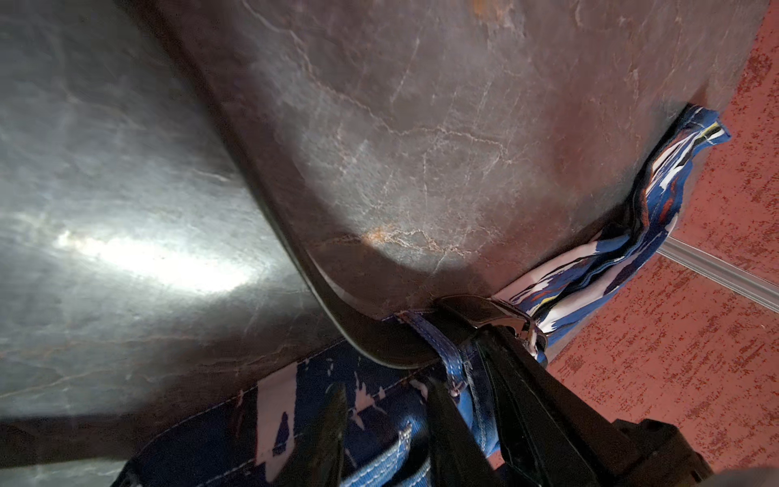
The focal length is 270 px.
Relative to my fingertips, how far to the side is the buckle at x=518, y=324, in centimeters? 10.0 right
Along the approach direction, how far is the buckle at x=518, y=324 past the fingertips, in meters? 0.096
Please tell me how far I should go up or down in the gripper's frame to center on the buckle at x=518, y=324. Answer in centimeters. 5.8 down
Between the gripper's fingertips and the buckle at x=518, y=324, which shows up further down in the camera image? the gripper's fingertips
